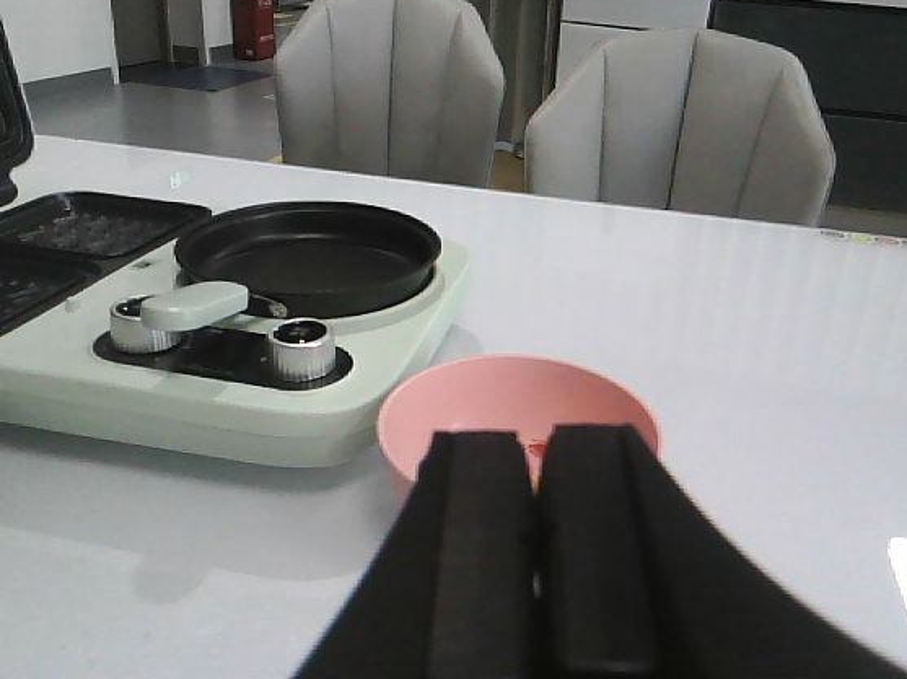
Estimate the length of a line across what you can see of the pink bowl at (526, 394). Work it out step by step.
Actual span: about 12.9 cm
Opposite edges: (378, 430), (644, 403)
Span in the image = sqrt((644 - 378)^2 + (430 - 403)^2) = 267 px
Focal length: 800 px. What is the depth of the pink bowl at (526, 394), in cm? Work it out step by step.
Depth = focal length * actual span / span in the image = 800 * 12.9 / 267 = 38.7 cm
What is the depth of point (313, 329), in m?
0.400
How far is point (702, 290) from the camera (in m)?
0.688
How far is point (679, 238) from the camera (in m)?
0.810
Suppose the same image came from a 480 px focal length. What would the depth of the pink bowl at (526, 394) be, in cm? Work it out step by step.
Depth = focal length * actual span / span in the image = 480 * 12.9 / 267 = 23.2 cm
